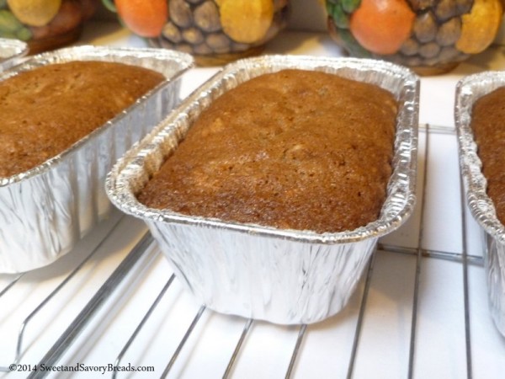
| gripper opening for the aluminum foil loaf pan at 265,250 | 94 millimetres |
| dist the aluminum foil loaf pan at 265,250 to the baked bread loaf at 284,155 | 50 millimetres |
